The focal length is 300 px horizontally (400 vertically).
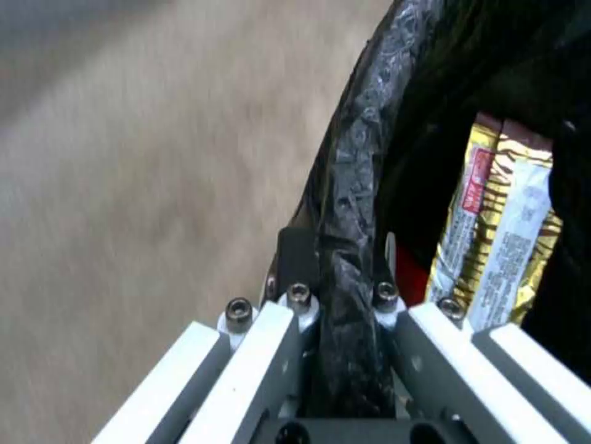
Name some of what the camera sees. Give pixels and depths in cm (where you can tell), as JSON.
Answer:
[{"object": "dark-and-yellow wrapper", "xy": [502, 241], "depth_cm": 19.8}, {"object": "red packet", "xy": [411, 274]}]

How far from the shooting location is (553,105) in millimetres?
181

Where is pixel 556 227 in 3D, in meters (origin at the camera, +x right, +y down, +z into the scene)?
(0.174, 0.004, 0.199)

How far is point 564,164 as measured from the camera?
0.19 metres

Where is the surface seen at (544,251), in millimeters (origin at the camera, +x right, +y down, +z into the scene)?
(169, 16, 203)

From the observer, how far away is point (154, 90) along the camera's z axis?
498 millimetres

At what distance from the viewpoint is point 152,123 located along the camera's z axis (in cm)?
47.7

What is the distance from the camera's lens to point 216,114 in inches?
20.88

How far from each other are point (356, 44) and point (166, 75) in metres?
0.48

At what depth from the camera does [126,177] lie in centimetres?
43.3

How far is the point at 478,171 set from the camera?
20.3 centimetres

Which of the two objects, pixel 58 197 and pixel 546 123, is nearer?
pixel 546 123

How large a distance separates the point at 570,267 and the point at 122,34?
2.053 ft

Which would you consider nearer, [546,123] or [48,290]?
[546,123]

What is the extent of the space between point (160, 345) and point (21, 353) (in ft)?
0.46

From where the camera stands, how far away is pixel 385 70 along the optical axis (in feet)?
0.38

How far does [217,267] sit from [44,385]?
0.708 ft

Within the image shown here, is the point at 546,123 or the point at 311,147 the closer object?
the point at 546,123
